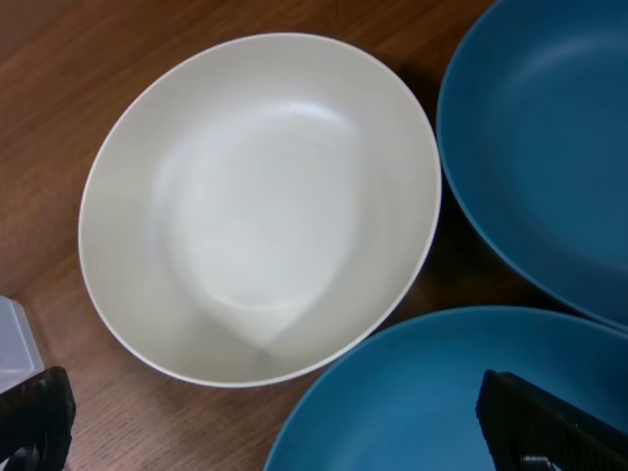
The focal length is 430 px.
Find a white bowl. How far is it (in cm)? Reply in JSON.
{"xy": [262, 191], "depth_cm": 27.7}
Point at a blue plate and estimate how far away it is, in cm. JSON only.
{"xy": [385, 416], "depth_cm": 20.6}
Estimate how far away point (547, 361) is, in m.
0.187
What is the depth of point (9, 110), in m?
0.375
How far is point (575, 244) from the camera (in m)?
0.220
